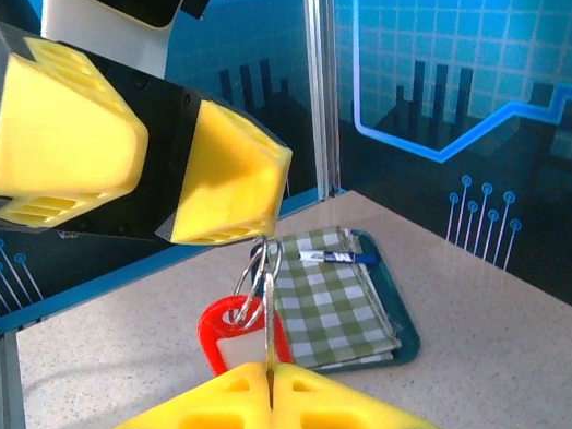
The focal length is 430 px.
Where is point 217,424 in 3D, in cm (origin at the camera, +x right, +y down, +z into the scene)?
(-1.2, 3.6, 7.1)

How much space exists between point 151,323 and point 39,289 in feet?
0.81

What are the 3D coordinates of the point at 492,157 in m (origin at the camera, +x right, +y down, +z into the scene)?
(0.305, -0.084, 0.645)

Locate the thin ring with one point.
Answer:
[261,269]

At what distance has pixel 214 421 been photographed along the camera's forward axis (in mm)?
71

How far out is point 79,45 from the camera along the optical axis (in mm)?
162

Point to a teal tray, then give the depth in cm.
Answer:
[409,343], 56.6 cm

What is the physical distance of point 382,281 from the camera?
67.9cm

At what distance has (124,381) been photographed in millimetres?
566

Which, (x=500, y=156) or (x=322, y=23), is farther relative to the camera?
(x=322, y=23)

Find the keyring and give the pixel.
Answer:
[234,331]

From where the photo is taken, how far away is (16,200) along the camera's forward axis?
0.333ft

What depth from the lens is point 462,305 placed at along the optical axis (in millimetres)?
633

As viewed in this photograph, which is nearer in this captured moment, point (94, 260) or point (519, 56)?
point (519, 56)

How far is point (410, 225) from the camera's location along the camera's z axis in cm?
82.4

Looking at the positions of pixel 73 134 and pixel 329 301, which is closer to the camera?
pixel 73 134

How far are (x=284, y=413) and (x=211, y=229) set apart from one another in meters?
0.09

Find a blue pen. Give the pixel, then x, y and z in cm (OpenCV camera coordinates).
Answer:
(336, 257), at (8.5, 7.2, 72.8)

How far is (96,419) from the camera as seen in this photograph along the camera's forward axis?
51.8 cm

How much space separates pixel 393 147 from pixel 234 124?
2.313 feet
